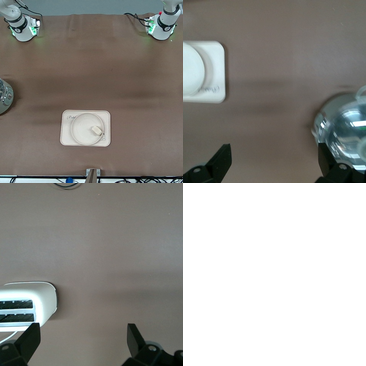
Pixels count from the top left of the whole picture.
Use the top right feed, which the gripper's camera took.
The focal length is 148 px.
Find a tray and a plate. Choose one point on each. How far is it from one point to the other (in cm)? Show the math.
Tray: pixel (215, 68), depth ≈ 54.6 cm
Plate: pixel (184, 72), depth ≈ 56.0 cm
Difference in the image plane ≈ 12.5 cm
Depth difference = 56.0 − 54.6 = 1.4 cm
Total distance = √(difference in the image plane² + depth difference²) = √(12.5² + 1.4²) = 12.6 cm
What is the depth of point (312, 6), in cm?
48.6
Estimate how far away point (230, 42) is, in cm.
53.2
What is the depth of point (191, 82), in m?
0.563
